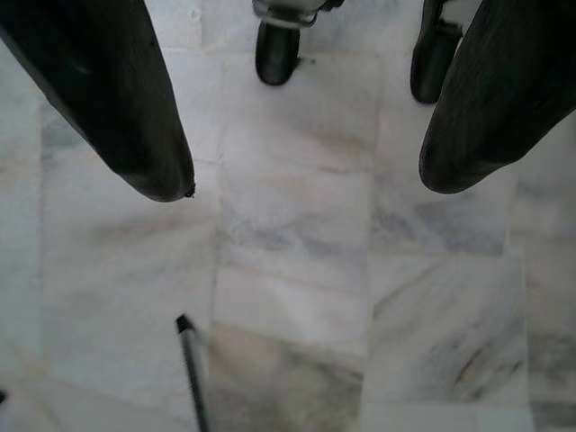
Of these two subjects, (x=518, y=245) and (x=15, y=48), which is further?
(x=518, y=245)

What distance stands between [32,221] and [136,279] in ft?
0.723

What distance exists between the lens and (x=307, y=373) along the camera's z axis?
2.357ft

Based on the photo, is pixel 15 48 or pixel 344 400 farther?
pixel 344 400

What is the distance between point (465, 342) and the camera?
72.5 cm

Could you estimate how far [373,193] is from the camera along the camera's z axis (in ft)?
2.194

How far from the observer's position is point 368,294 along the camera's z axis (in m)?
0.698

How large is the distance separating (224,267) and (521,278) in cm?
58.6

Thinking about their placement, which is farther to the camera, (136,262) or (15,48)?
(136,262)

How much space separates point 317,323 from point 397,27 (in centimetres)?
55.4

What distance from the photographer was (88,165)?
2.182ft

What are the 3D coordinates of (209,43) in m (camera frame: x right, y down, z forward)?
(-0.136, -0.309, 0.629)

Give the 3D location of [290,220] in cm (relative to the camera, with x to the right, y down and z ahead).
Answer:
(0.5, -0.1, 67.4)

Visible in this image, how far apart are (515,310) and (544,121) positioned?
0.796 meters

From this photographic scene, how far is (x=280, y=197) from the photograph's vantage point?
2.189 ft

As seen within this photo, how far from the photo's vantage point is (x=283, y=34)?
1.914 ft

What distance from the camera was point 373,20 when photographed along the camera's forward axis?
0.615 metres

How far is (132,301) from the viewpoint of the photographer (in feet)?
2.309

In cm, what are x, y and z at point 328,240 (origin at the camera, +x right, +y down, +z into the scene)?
(7.8, 3.7, 68.0)

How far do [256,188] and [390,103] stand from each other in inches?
11.21

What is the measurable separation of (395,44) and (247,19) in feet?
0.855
